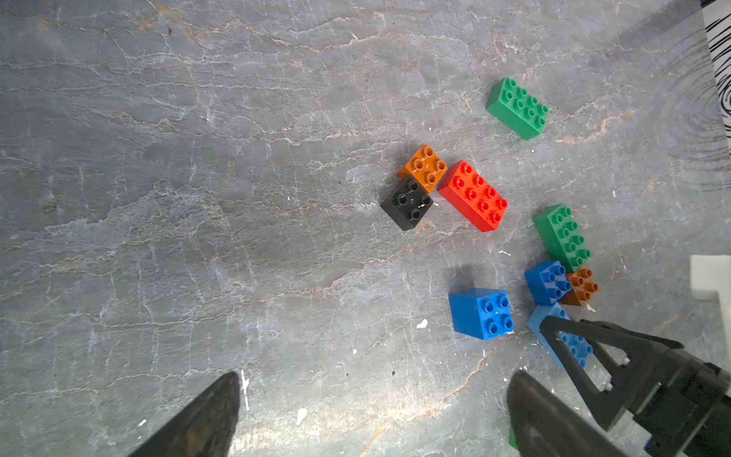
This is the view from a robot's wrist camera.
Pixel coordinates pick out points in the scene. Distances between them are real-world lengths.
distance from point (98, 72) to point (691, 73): 0.820 m.
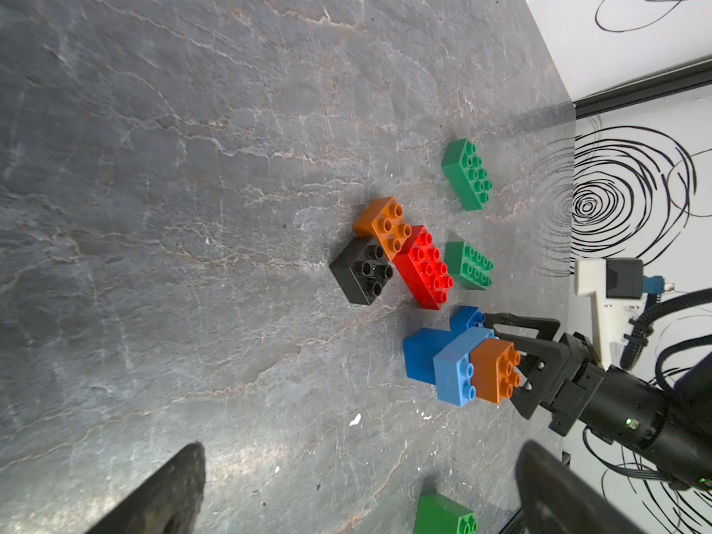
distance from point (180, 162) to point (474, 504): 0.429 m.
